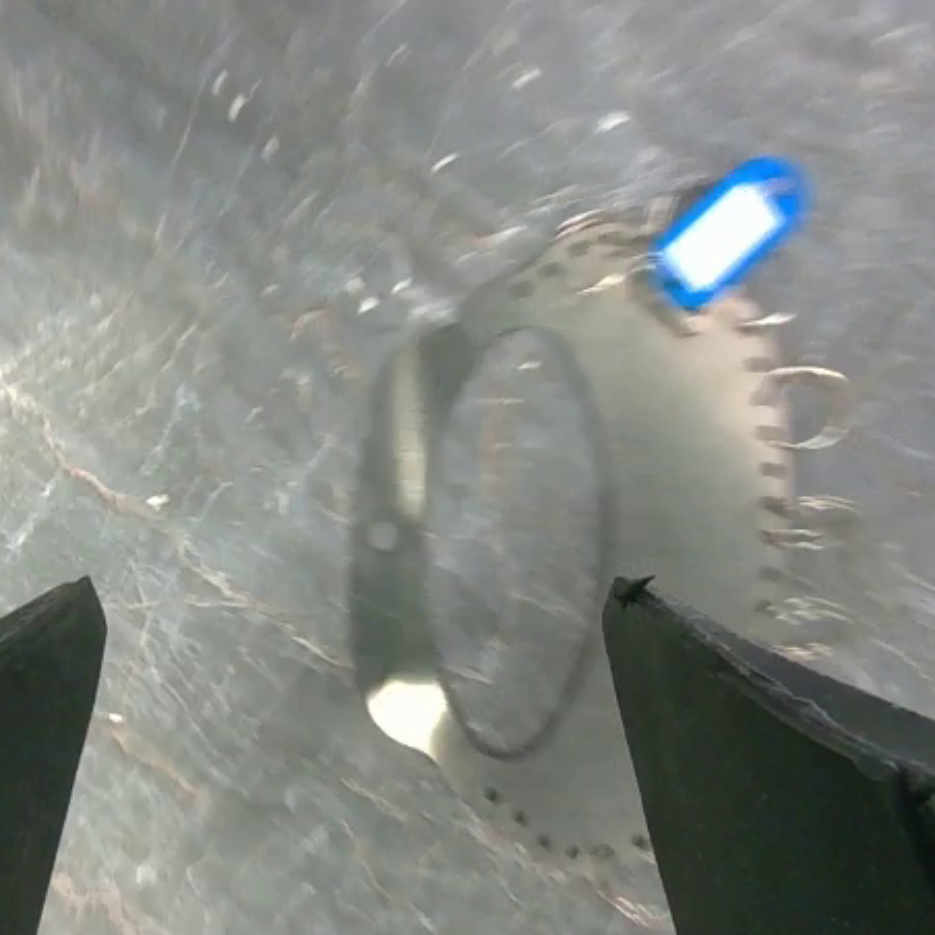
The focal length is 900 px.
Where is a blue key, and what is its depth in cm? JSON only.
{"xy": [747, 216], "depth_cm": 22.9}
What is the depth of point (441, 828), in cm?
23.3
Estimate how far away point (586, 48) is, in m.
0.231
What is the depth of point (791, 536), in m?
0.243
